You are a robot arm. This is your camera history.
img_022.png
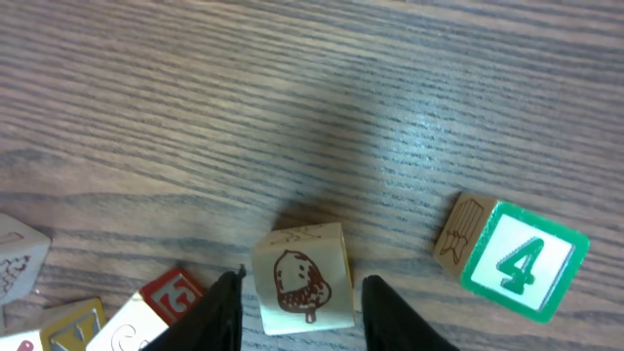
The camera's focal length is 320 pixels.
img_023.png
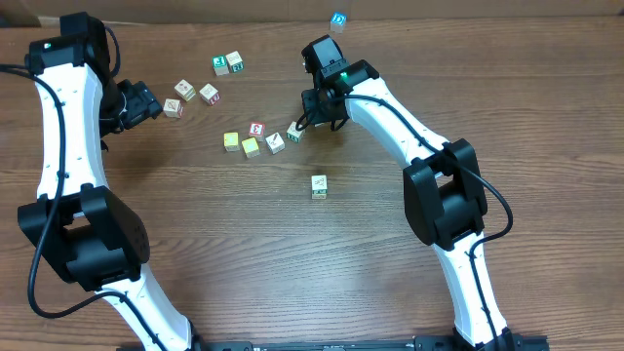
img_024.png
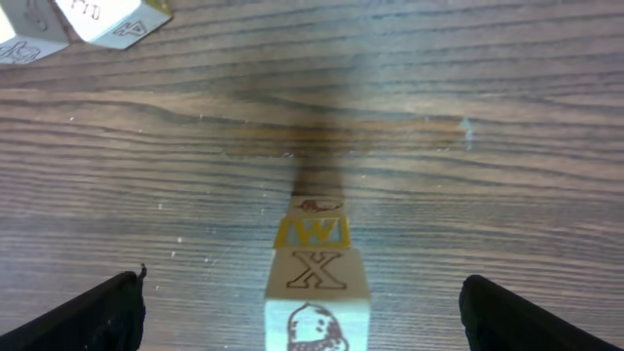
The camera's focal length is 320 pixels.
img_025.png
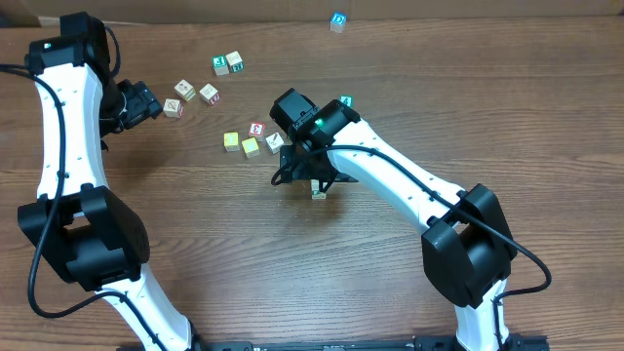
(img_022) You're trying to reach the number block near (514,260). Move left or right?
Right
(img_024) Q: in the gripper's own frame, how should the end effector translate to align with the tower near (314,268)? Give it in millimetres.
2 mm right, then 0 mm up
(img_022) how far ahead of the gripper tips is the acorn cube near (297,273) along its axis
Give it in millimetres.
7 mm
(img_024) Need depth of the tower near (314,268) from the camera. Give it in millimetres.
103 mm
